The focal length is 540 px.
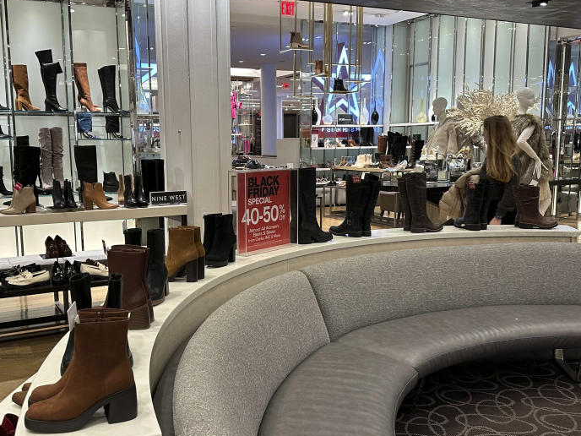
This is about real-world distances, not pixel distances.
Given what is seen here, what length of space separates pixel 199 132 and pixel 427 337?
1928 millimetres

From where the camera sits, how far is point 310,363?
2.47 m

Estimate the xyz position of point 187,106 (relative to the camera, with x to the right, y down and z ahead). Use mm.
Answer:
(-686, -747, 3579)

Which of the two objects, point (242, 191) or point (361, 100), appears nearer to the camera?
point (242, 191)

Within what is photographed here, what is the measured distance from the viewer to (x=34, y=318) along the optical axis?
4.22 meters

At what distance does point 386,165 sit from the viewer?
1008 centimetres

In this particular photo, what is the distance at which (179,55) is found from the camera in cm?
353

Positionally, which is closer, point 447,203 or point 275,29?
point 447,203

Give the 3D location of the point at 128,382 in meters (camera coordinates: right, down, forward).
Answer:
(-0.37, 0.38, 1.24)

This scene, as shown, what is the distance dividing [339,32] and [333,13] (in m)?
0.80

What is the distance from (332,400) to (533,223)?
2506 millimetres

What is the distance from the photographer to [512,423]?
2909 millimetres

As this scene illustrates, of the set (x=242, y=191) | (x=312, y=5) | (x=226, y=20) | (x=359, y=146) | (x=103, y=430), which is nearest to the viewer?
(x=103, y=430)

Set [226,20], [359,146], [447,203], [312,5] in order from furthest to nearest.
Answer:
[359,146] > [312,5] > [447,203] > [226,20]

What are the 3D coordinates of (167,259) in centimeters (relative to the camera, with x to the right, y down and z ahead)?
(-52, 18, 225)

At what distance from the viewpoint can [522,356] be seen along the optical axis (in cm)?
366

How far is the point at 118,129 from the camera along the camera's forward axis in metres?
5.39

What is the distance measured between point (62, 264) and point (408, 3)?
4.57 meters

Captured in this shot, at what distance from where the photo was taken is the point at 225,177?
3.76m

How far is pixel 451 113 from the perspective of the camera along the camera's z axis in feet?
20.9

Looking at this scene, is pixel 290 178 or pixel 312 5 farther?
pixel 312 5

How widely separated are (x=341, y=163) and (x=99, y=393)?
10.9m

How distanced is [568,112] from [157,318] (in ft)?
33.9
